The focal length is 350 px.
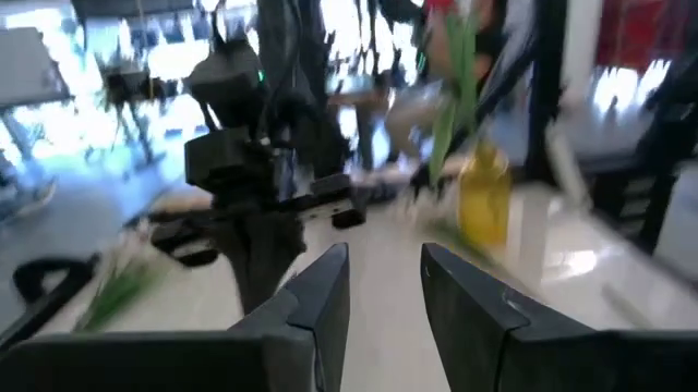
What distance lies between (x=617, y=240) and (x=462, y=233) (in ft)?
0.631

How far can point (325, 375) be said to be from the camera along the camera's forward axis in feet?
0.225

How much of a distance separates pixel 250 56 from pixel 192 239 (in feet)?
0.529

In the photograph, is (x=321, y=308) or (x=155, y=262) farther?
(x=155, y=262)

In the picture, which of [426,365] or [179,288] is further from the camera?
[179,288]

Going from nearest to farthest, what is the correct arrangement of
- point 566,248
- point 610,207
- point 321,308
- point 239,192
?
point 321,308
point 239,192
point 566,248
point 610,207

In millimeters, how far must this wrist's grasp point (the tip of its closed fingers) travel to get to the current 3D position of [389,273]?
370

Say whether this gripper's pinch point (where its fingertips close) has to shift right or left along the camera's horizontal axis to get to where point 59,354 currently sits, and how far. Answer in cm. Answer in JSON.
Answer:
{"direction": "left", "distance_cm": 4.0}

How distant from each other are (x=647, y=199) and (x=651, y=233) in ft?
0.240

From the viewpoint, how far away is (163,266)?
1.739 ft

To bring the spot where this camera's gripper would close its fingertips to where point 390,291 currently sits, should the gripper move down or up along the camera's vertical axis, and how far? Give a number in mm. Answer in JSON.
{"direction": "down", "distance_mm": 95}

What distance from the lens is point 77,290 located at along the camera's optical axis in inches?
19.77

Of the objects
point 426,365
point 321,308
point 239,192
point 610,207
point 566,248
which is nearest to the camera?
point 321,308

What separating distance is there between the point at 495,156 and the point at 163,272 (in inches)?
19.44

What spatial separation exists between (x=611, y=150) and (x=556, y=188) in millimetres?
160

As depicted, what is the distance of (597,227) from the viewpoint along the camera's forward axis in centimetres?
47.9

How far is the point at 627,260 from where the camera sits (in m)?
0.412

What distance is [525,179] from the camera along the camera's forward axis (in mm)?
609

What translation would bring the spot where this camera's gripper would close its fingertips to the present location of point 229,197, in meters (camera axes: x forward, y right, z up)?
(0.172, -0.108, 0.020)

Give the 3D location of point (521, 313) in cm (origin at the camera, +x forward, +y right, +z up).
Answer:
(6.4, 3.1, -2.1)

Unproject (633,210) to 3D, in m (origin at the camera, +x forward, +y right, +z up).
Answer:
(0.618, 0.497, -0.020)

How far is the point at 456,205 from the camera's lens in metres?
0.537

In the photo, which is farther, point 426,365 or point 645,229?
point 645,229

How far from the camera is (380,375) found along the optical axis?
1.094ft

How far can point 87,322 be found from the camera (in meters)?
0.435

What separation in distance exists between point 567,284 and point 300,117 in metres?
0.348

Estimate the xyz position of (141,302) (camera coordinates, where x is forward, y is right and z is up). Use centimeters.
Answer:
(46.9, -28.3, -13.8)
